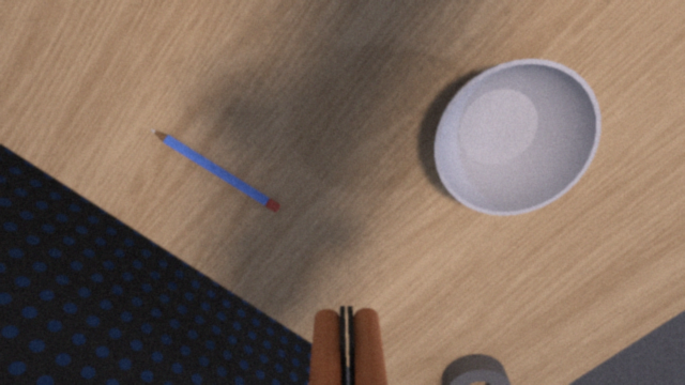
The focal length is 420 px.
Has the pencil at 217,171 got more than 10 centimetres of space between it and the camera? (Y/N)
Y
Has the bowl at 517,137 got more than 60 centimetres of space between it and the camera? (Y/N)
N
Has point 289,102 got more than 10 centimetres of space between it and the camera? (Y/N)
Y
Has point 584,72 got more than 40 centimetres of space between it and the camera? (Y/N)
N
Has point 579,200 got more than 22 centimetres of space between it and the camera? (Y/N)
Y
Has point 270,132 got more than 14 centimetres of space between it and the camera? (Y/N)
Y
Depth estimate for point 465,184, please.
30.6 centimetres
